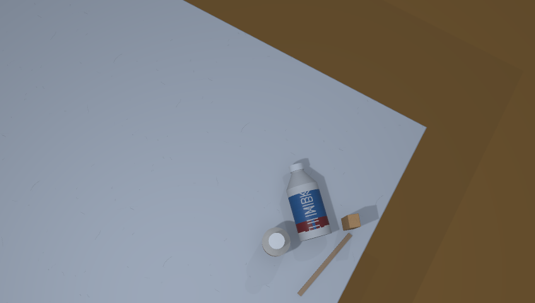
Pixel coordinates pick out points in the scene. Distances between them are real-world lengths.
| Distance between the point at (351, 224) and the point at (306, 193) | 10.6 centimeters |
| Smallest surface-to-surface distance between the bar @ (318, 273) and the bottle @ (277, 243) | 7.2 centimeters |
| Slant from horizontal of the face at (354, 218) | 0° |
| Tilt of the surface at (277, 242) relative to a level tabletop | 0° |
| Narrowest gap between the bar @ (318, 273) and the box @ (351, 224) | 0.6 centimeters |
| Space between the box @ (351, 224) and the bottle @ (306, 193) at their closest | 2.8 centimeters |
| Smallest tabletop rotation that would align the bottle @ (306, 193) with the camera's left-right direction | 75° |
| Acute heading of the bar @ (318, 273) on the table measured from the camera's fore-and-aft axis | 40° |
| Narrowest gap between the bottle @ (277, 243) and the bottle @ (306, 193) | 2.1 centimeters |
